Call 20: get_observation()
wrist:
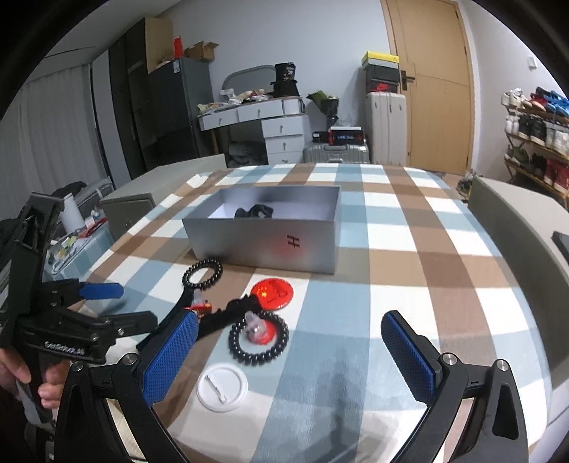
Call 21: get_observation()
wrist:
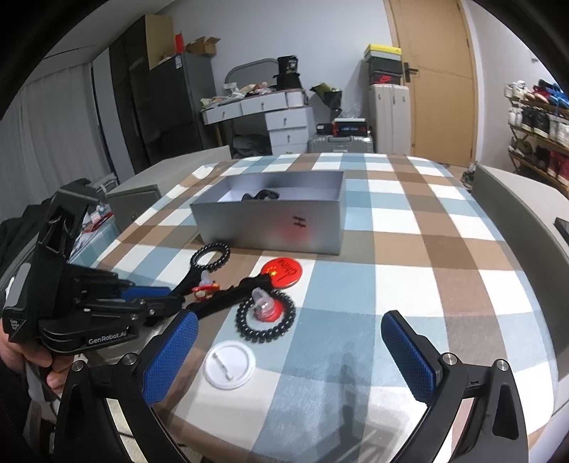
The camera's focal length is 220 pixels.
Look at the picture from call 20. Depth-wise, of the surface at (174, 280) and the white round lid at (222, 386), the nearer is the white round lid at (222, 386).
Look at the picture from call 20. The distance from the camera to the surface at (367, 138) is 1.586 m.
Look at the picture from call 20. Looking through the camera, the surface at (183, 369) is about 0.149 m away.
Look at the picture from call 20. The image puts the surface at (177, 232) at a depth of 0.355 m.
